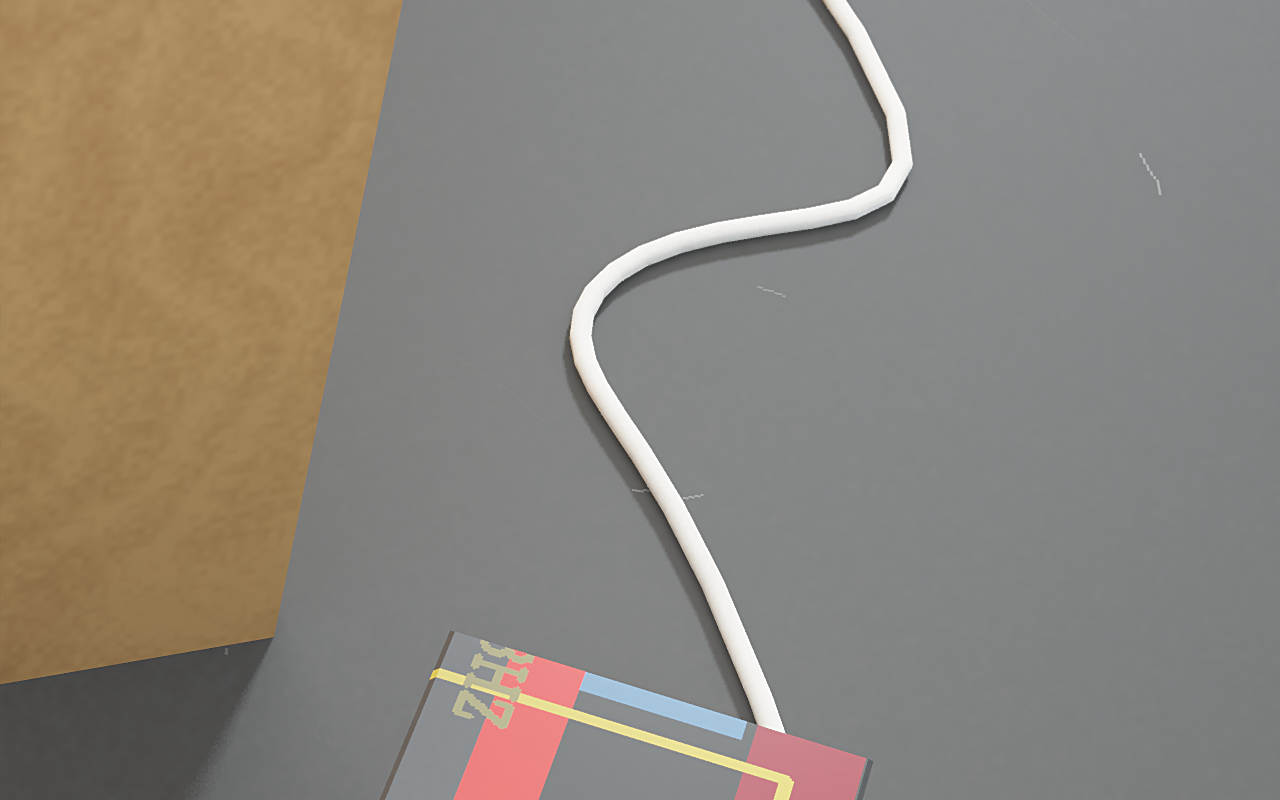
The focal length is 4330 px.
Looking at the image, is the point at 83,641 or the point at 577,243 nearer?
the point at 83,641

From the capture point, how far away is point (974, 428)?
0.784 metres

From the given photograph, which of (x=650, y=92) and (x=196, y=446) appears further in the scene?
(x=650, y=92)

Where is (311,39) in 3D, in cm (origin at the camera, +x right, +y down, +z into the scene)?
(-4.7, -5.2, 62.3)

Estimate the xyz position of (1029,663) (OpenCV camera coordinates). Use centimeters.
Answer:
(6.6, 4.5, 73.5)

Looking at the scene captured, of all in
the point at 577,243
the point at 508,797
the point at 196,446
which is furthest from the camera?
the point at 577,243

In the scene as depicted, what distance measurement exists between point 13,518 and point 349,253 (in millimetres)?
65

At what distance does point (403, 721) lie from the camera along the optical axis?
27.22 inches

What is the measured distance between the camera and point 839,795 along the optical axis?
592 mm

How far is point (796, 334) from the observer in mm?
795

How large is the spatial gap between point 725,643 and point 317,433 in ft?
0.267

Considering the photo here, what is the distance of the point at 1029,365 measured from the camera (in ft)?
2.633

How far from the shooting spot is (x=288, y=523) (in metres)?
0.685

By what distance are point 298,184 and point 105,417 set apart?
1.87 inches

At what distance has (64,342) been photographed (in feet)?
2.097

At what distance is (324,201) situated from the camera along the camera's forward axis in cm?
64.5

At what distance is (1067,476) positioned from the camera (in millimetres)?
778

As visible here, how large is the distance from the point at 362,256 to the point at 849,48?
0.136 metres

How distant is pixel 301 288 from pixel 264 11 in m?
0.054

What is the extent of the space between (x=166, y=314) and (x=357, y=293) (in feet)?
0.442

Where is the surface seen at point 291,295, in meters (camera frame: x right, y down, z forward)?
(-0.053, -0.016, 0.654)

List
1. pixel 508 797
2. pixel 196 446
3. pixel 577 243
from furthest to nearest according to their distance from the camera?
pixel 577 243 → pixel 196 446 → pixel 508 797
